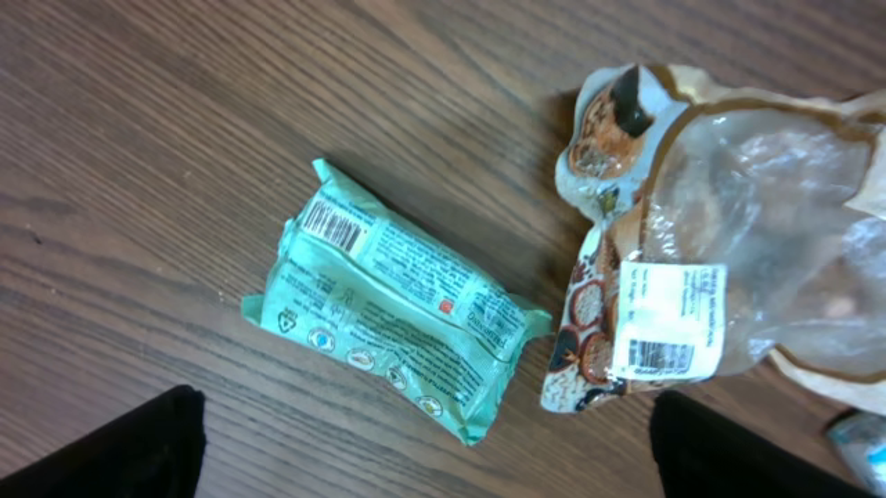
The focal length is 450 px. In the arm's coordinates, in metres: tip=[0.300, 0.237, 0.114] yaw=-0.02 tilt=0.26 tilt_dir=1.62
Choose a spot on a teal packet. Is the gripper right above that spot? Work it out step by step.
Teal packet: at (377, 298)
Spot straight below the gripper: (444, 288)
Offset right in the image ~ -0.029 m
Offset up in the image ~ -0.005 m
Image right, in the arm's axes = (cos(yaw), sin(yaw)) = (cos(-0.02), sin(-0.02)) = (1.000, -0.020)
Image up, in the arm's axes = (-sin(yaw), cos(yaw)) = (0.020, 1.000)
Move = offset right * image right + offset up * image up = -0.029 * (1.000, -0.020) + (-0.005) * (0.020, 1.000) = (-0.029, -0.004) m
New position = tip + move = (0.300, 0.237) + (-0.029, -0.004) = (0.271, 0.233) m
Distance to move = sqrt((-0.029)**2 + (-0.004)**2) = 0.029 m
Lined up (within 0.02 m)? 0.029 >= 0.02, so no
